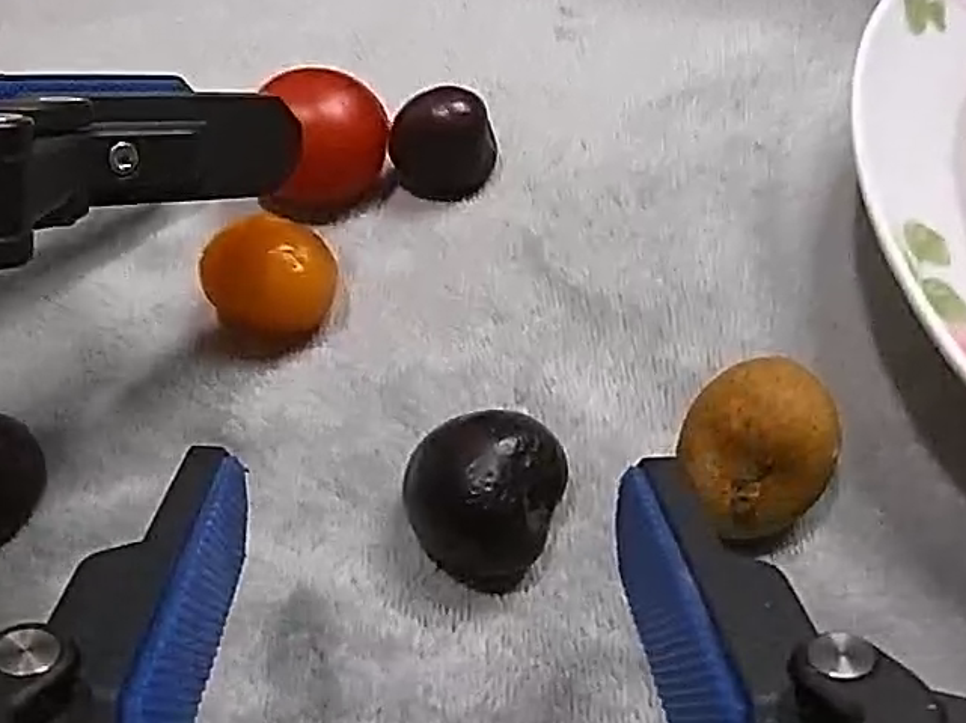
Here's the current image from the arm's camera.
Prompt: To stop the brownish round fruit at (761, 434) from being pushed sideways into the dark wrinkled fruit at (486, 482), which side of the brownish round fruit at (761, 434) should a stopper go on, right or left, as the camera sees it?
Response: left

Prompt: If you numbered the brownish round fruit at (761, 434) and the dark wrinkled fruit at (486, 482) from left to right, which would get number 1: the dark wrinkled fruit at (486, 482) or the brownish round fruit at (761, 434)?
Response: the dark wrinkled fruit

